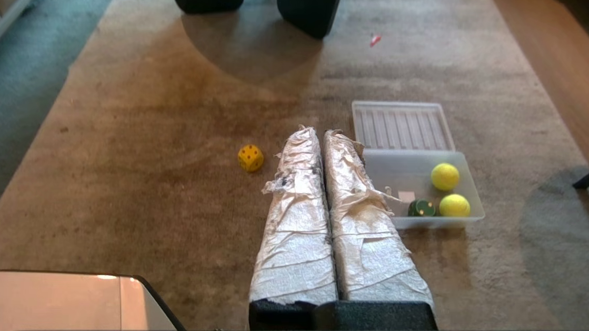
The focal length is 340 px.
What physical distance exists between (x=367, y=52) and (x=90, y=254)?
3.283ft

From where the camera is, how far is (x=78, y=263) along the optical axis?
0.737 metres

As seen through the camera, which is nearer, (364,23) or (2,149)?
(2,149)

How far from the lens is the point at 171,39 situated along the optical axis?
1.162 metres

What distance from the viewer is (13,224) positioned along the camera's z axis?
2.555ft

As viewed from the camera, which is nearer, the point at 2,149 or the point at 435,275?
the point at 435,275

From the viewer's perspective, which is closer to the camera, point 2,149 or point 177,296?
point 177,296

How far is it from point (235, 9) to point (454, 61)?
81.0 centimetres

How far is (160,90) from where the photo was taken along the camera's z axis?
102.6cm

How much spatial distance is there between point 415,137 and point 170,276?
71.7cm

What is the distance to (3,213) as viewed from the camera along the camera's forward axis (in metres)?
0.793

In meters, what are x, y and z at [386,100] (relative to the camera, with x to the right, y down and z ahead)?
(0.280, -0.199, 1.033)

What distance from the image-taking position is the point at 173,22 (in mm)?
1215

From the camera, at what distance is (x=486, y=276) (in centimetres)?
75.4

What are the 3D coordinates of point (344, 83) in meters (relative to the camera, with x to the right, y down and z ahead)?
(0.156, -0.256, 1.064)

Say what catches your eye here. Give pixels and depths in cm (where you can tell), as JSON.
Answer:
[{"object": "clear box", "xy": [394, 172]}, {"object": "dark green die", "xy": [421, 208], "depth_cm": 77.5}, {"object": "yellow die", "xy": [250, 157], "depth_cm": 84.2}]

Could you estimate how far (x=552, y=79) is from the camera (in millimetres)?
1127

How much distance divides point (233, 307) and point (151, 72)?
0.770m
